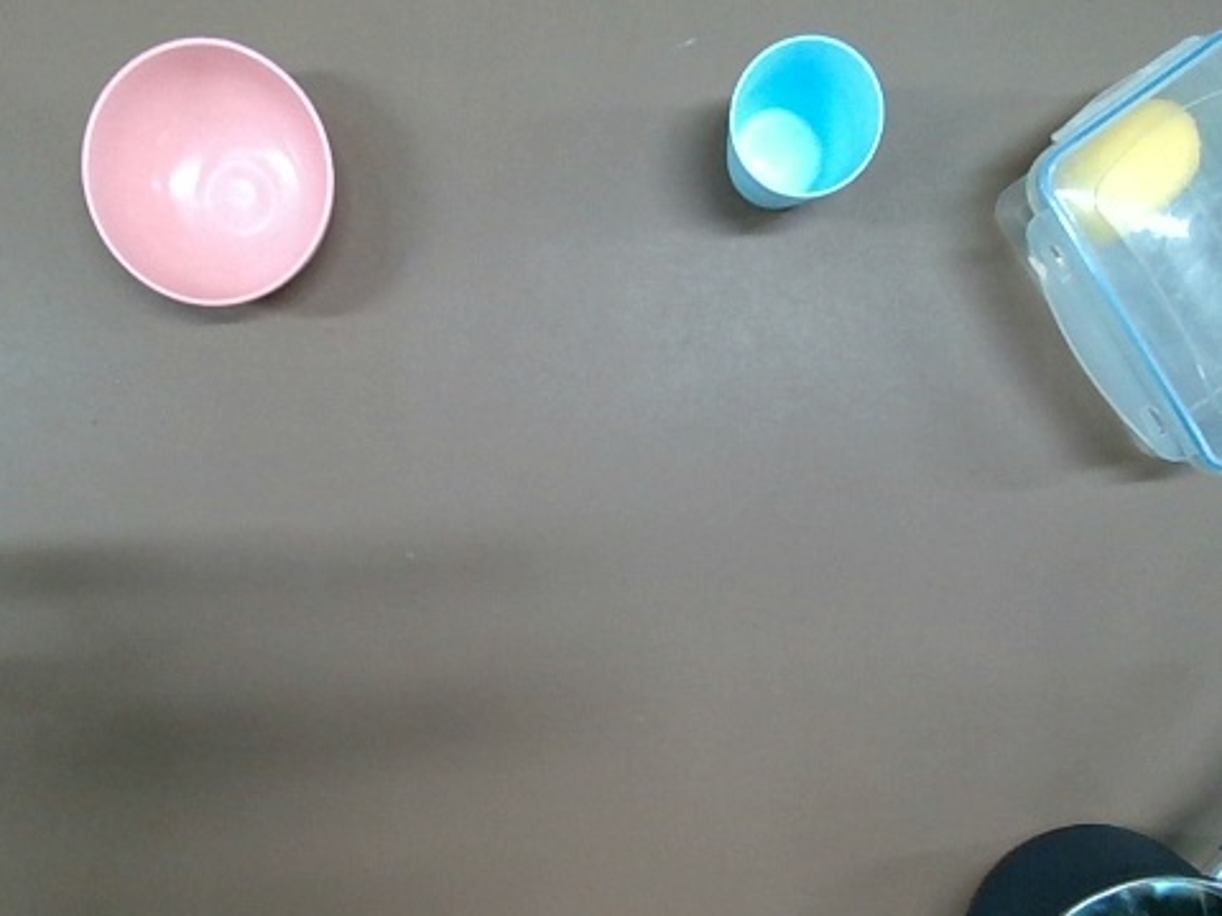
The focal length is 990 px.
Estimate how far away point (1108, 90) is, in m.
0.507
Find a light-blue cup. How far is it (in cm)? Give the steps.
Pixel: (809, 103)
Edge pixels: (806, 36), (806, 200)
Size in the image = 200 - 36 = 164 px
Physical size: about 9.0 cm
Distance from the camera = focal length * physical size / size in the image = 990 * 9.0 / 164 = 54.3 cm
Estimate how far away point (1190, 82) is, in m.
0.493
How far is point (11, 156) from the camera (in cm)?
57.0
